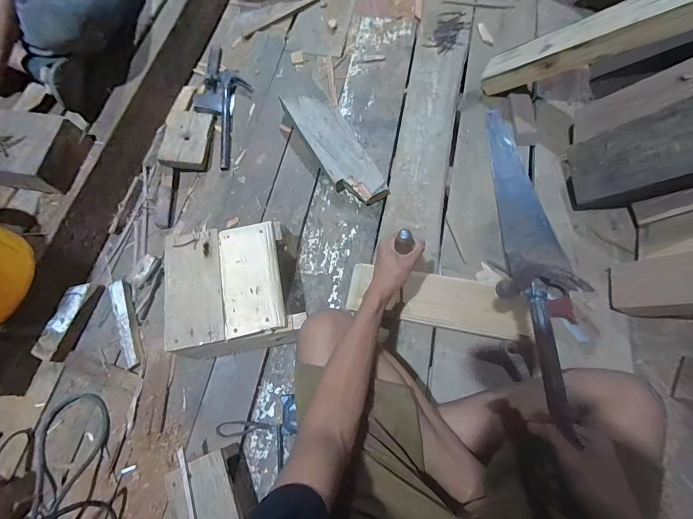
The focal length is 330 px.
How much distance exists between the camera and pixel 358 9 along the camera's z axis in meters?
1.039

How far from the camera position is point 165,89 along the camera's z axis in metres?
0.883

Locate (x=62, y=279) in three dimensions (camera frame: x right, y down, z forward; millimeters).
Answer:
(-631, 43, 722)

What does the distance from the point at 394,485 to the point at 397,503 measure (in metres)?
0.019

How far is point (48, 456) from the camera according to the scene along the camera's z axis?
0.650 m

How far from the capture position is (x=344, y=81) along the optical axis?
3.076 feet

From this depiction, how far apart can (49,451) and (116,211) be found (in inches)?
21.01

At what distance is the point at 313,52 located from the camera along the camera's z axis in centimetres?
98.3

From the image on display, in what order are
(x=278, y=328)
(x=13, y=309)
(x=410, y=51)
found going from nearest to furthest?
1. (x=278, y=328)
2. (x=13, y=309)
3. (x=410, y=51)

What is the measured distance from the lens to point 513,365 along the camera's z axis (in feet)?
2.019

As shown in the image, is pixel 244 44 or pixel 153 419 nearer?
pixel 153 419

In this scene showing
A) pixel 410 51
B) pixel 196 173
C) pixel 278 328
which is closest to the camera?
pixel 278 328

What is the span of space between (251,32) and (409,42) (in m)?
0.491

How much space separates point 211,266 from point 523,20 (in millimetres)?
1166

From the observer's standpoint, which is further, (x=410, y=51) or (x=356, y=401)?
(x=410, y=51)

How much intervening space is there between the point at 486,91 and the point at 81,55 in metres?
0.998

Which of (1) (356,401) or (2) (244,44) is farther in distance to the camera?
(2) (244,44)

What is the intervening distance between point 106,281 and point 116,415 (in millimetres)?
298

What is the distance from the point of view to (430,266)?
2.367ft

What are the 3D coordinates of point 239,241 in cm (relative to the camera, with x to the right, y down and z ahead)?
(-20.6, -3.6, 63.0)

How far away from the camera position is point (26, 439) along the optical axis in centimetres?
66.8

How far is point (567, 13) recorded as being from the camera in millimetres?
981

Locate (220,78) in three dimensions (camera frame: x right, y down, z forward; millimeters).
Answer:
(-363, -521, 937)
